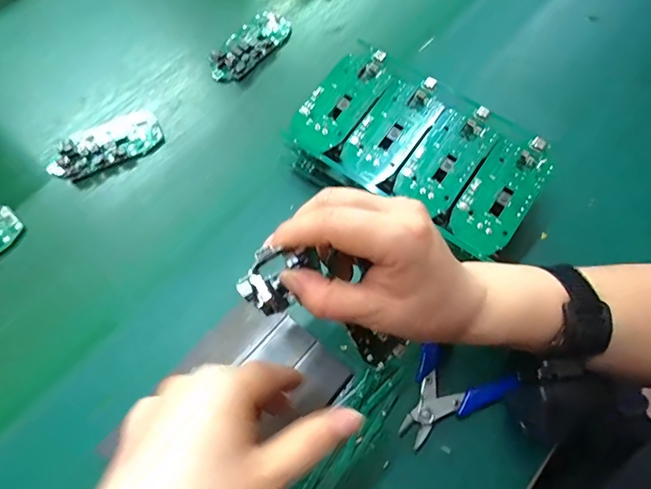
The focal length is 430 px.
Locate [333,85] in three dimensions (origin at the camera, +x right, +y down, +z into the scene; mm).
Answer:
(7, -127, 346)

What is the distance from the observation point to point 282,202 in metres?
0.392

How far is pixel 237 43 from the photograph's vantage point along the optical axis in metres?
0.447

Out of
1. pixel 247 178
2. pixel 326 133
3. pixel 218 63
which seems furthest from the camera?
pixel 218 63

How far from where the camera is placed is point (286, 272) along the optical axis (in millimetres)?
227

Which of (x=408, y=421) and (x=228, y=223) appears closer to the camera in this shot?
(x=408, y=421)

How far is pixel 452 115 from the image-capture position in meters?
0.329

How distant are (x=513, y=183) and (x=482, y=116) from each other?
0.060 meters

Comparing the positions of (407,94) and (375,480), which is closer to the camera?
(375,480)

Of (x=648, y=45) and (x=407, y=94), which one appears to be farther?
(x=648, y=45)

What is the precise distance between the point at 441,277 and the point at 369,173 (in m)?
0.130

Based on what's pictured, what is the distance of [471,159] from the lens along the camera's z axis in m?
0.317

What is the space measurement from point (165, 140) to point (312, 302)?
27.2 cm

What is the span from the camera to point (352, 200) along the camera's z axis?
8.58 inches

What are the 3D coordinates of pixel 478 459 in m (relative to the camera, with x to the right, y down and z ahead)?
(0.108, 0.151, 0.294)

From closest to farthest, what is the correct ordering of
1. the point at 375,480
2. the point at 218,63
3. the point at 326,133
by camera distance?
1. the point at 375,480
2. the point at 326,133
3. the point at 218,63

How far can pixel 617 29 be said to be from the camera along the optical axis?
0.429 metres

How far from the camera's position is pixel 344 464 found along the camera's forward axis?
0.297 metres

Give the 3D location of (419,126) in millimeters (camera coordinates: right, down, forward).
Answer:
(73, -91, 327)

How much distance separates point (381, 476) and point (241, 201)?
254 mm

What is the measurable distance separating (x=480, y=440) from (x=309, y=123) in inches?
10.50

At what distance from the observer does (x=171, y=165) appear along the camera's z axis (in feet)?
1.320

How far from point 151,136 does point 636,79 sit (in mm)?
572
